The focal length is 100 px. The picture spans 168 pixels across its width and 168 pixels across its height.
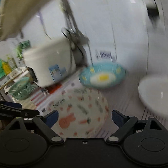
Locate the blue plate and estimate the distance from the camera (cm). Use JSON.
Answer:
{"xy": [102, 76], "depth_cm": 42.8}

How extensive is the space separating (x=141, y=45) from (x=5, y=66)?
1644 millimetres

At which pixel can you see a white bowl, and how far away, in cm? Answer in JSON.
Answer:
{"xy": [162, 95], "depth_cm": 23.3}

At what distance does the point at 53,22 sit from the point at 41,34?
224 mm

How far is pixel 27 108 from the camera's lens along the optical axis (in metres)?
0.339

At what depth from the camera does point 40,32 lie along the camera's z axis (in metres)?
0.680

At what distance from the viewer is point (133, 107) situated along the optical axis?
248mm

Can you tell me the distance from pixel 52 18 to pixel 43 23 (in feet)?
0.484

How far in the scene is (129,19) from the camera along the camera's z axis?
11.18 inches

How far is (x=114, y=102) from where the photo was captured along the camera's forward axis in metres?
0.282

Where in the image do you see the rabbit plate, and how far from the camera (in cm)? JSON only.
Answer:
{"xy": [83, 107], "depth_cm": 29.4}

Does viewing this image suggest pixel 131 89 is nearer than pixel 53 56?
Yes

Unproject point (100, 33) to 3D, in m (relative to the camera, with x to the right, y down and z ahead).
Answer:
(0.081, -0.248, 0.409)

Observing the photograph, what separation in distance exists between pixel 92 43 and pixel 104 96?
306 millimetres

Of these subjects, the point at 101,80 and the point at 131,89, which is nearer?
the point at 131,89

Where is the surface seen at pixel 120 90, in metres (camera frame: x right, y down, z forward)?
(0.130, 0.023, 0.323)

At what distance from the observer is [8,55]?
3.749ft

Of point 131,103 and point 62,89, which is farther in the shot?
point 62,89

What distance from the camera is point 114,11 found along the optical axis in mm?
301

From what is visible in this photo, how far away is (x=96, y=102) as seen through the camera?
0.299m
